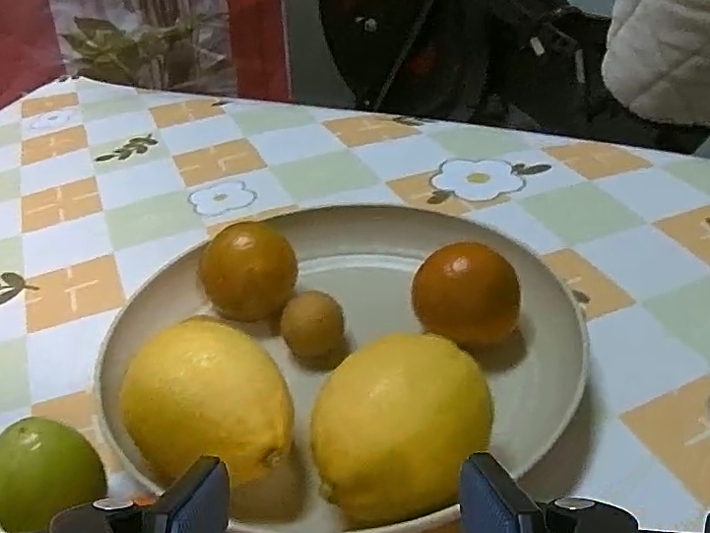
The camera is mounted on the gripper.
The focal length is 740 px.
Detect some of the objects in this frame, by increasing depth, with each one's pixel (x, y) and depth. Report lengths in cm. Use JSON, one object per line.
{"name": "yellow lemon", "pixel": [394, 427], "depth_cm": 21.8}
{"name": "yellow lemon", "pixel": [197, 388], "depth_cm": 23.7}
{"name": "orange fruit", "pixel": [467, 294], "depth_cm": 28.9}
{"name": "brown round fruit", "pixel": [312, 323], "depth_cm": 30.1}
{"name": "orange fruit", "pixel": [248, 271], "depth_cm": 31.7}

